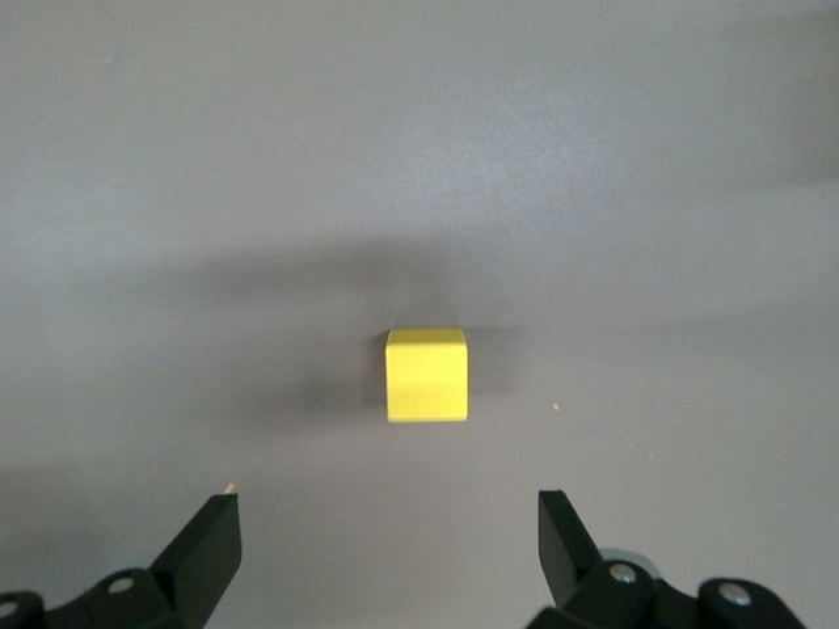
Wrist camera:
Robot, is the block at pixel x=425, y=375 under 10 inches from your finger tips? Yes or no?

Yes.

